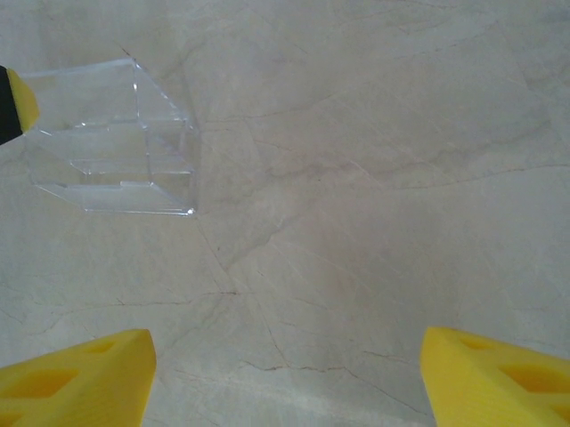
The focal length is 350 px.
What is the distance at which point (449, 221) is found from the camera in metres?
0.190

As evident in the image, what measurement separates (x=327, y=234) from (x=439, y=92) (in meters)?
0.102

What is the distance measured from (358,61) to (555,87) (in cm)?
10.1

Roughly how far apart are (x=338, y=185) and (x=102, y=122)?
0.187m

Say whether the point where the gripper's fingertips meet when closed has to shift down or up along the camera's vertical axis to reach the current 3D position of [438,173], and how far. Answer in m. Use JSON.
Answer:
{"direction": "up", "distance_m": 0.058}

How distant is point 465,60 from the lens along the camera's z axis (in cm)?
18.8

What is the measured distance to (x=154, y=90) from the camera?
0.257 metres

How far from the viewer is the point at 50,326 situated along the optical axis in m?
0.290

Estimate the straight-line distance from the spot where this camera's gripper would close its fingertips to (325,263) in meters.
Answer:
0.122

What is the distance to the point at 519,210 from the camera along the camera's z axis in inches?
7.02

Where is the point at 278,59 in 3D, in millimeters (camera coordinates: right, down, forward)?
(-2, -100, 224)

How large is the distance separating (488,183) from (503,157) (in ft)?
0.049

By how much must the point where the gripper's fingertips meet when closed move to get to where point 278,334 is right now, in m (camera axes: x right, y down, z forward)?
(-0.003, 0.041, 0.129)

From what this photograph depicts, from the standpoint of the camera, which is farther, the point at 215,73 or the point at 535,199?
the point at 215,73

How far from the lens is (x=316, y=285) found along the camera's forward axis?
21.4 centimetres

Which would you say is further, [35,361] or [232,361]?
[232,361]

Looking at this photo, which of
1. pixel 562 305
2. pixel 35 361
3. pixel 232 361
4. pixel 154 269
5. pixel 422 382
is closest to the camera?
pixel 35 361

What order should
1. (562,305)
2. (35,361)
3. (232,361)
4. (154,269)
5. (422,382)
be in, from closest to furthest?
1. (35,361)
2. (562,305)
3. (422,382)
4. (232,361)
5. (154,269)

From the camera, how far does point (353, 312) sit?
0.677ft

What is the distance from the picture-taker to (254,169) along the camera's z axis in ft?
0.751

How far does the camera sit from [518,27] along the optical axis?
0.589ft

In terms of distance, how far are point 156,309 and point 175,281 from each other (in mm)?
27

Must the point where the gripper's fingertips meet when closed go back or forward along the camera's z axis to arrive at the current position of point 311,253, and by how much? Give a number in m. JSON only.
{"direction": "forward", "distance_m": 0.122}

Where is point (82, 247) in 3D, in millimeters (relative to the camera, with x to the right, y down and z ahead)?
(-159, 26, 279)

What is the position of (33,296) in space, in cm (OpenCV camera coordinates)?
(-21.2, 7.0, 29.7)

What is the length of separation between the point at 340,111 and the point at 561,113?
111 mm

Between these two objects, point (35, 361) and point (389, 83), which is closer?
point (35, 361)
